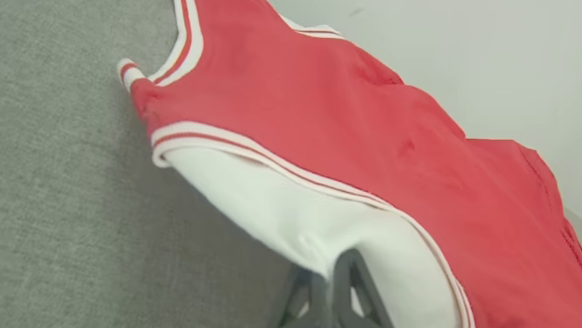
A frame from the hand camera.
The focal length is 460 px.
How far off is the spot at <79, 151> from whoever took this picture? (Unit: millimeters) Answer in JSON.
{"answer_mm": 181}
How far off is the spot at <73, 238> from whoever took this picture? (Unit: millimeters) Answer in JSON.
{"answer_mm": 157}
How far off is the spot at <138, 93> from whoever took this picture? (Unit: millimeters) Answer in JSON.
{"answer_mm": 207}
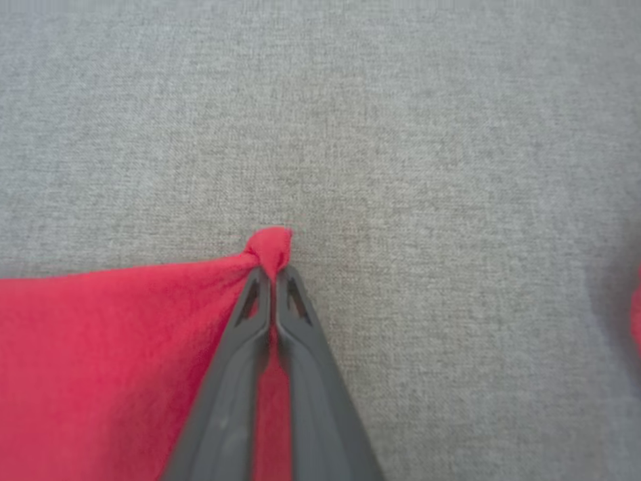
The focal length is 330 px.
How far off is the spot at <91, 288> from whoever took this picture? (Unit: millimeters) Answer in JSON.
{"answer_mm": 99}
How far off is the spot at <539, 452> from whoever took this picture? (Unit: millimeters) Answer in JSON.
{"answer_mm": 95}
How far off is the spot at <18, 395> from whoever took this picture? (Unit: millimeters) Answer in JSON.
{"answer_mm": 88}
